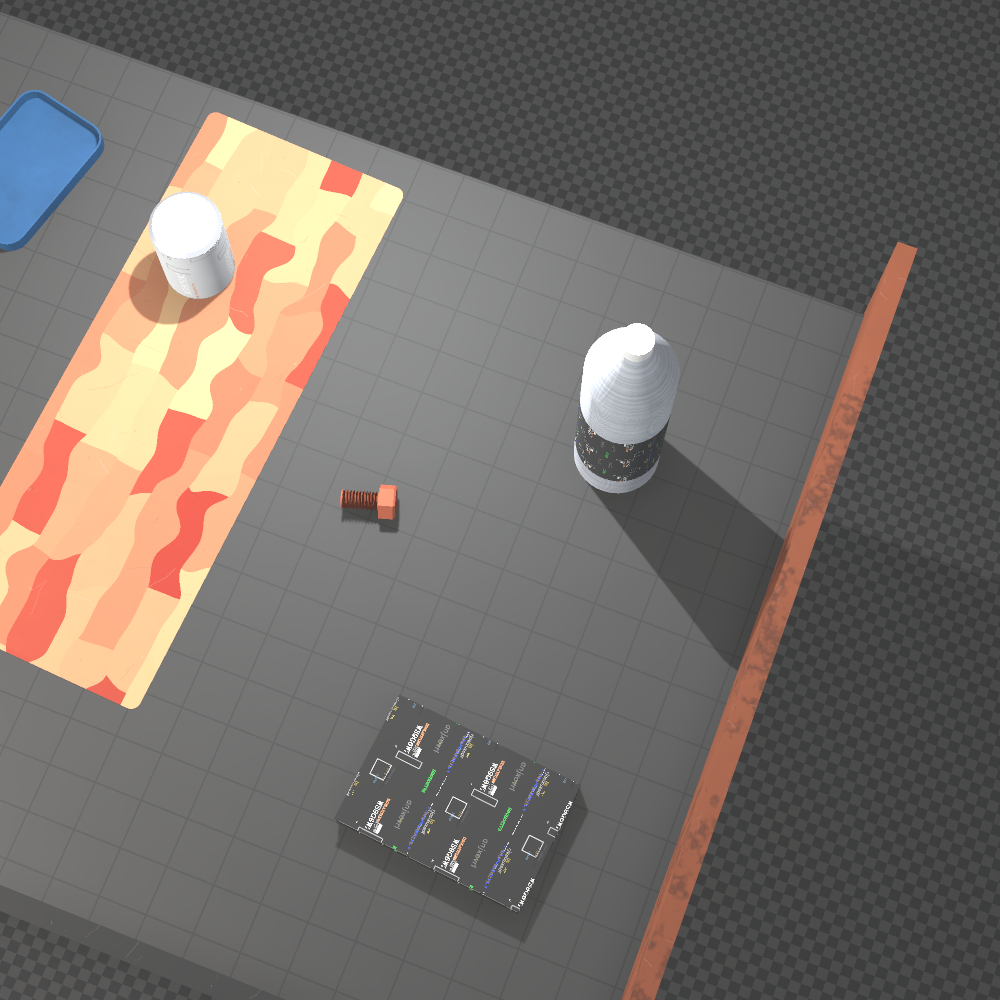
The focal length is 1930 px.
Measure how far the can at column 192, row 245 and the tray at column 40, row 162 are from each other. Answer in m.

0.26

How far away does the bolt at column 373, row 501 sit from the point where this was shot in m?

1.94

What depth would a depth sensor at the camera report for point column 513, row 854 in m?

1.84

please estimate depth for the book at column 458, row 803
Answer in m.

1.85

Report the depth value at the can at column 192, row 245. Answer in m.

1.93

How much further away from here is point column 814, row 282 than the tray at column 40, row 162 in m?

0.89

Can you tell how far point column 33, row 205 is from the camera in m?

2.06

